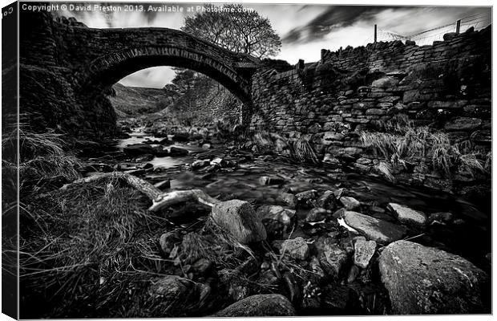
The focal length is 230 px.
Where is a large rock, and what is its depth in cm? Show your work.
Position in the image: (432, 281)
Endpoints: (379, 266), (489, 298)
Size in pixels = √((489 - 379)² + (298 - 266)²) = 115 px
Actual size ≈ 80.8 cm
Distance = focal length × actual size / size in pixels = 230 × 80.8 / 115 = 161.6 cm
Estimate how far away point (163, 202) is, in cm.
232.3
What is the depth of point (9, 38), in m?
1.847
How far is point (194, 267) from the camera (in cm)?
174.0
